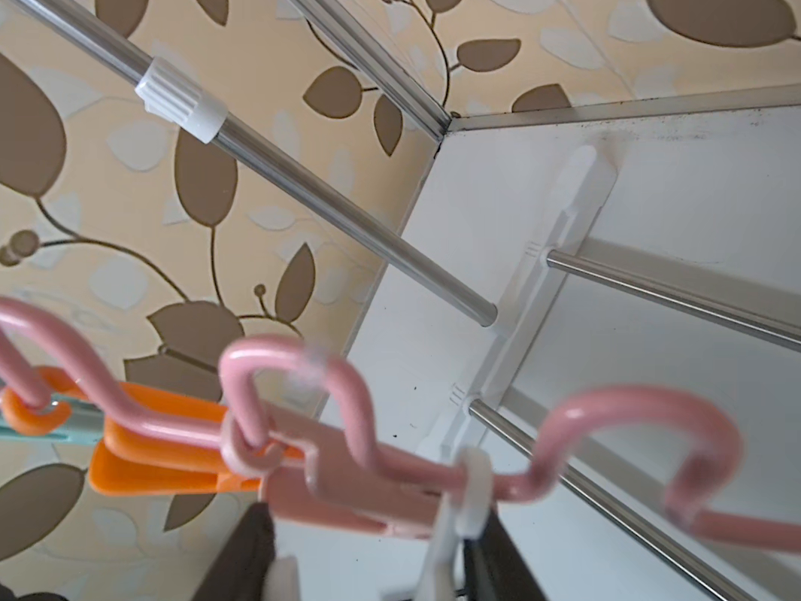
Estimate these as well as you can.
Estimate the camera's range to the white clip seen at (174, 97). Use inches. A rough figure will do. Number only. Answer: 12
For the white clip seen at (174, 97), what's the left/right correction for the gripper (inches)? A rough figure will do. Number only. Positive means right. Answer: -4
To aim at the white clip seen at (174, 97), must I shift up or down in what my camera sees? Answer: up
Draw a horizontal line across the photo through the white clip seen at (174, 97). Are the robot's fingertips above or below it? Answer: below
